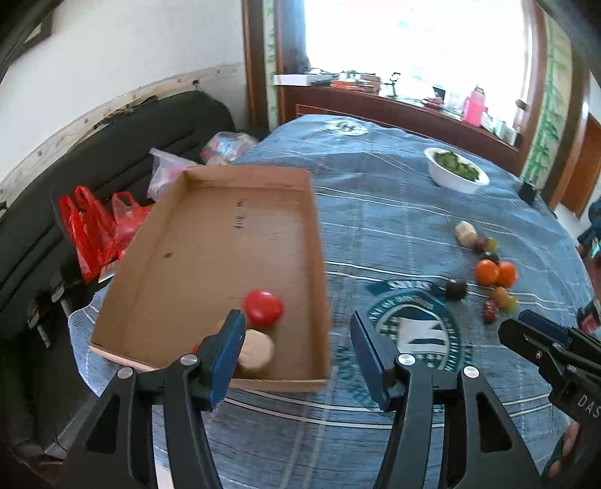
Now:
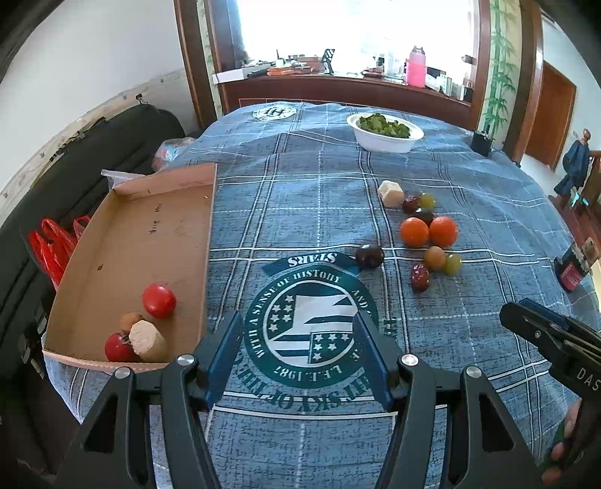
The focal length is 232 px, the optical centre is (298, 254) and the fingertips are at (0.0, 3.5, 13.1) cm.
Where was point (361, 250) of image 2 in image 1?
[451, 284]
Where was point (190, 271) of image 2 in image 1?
[289, 279]
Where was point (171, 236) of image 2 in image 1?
[260, 237]
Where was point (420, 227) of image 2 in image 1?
[492, 268]
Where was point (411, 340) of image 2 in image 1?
[482, 363]
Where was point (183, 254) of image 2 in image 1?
[278, 259]
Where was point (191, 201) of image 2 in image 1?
[280, 203]
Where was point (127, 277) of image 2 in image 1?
[210, 273]
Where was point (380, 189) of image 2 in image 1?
[458, 228]
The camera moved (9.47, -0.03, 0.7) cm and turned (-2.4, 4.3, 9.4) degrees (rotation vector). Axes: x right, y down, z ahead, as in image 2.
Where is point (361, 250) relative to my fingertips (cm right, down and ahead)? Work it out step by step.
Match in image 1: (451, 284)
Lens distortion: too large to triangulate
Estimated depth ≈ 21.9 cm
Right of the camera ≈ 6.1 cm
Down from the camera ≈ -0.4 cm
From the fingertips = (right, down, depth) − fingertips = (6.1, -0.4, 21.9) − (0.0, 3.5, 13.1) = (6.1, -3.9, 8.8) cm
Between the fingers? no
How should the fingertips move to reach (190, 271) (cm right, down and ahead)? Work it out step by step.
Match in image 1: (289, 279)
Lens distortion: too large to triangulate
Estimated depth ≈ 23.0 cm
Right of the camera ≈ -11.5 cm
Down from the camera ≈ 1.8 cm
From the fingertips = (right, down, depth) − fingertips = (-11.5, 1.8, 23.0) − (0.0, 3.5, 13.1) = (-11.5, -1.7, 9.9) cm
Between the fingers? no
